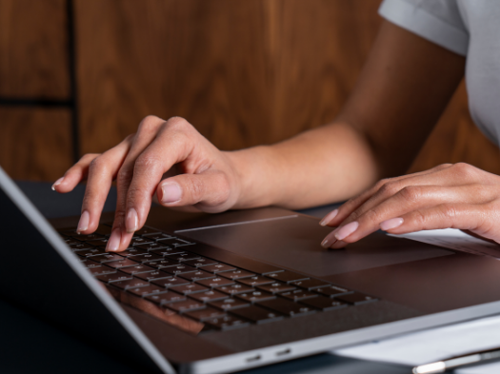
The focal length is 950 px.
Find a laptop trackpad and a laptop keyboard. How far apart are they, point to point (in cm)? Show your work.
Laptop trackpad: pixel (308, 250), depth ≈ 62.5 cm
Laptop keyboard: pixel (204, 281), depth ≈ 54.0 cm
Gap across the image ≈ 6.0 cm
Depth gap = 62.5 - 54.0 = 8.5 cm
Distance = √(gap across the image² + depth gap²) = √(6.0² + 8.5²) = 10.4 cm
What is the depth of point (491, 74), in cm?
87.7
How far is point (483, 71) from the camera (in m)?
0.89
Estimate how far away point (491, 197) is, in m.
0.64
